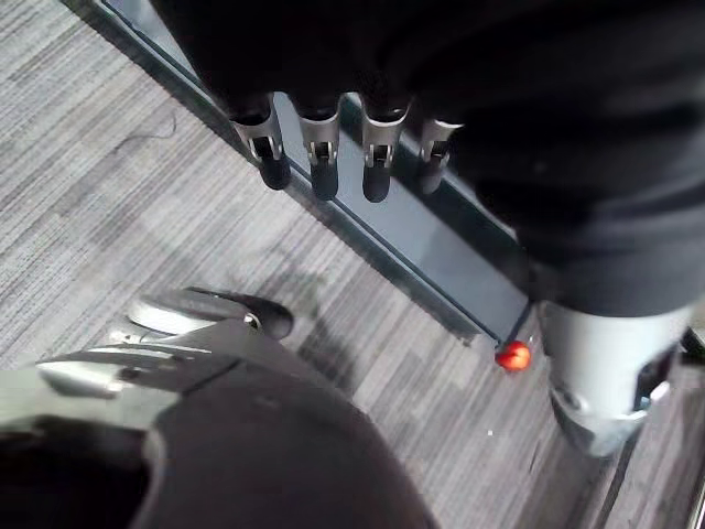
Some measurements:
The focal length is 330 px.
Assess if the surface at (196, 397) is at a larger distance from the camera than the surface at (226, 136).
nope
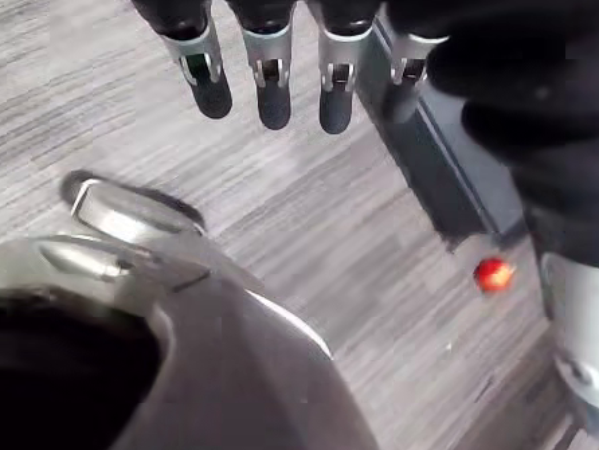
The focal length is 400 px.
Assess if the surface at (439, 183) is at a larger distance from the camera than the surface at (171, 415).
yep
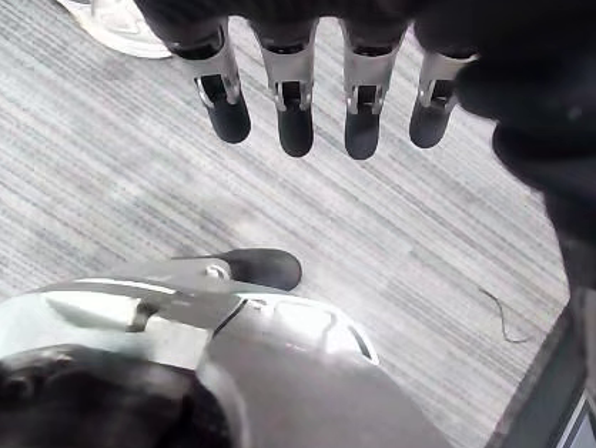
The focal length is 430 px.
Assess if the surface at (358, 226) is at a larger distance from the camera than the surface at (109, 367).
yep
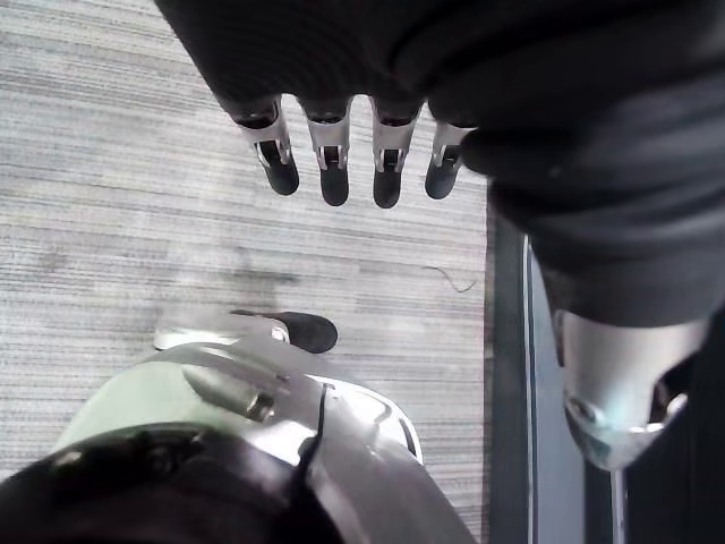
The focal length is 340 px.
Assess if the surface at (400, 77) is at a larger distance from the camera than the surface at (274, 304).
nope
